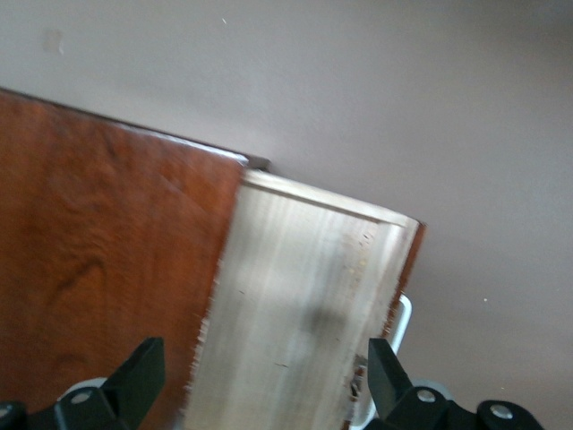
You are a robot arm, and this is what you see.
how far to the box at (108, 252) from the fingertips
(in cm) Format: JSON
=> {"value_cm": 18.7}
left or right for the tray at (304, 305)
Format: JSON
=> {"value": "right"}
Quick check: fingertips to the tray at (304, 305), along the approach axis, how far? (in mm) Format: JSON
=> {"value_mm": 219}
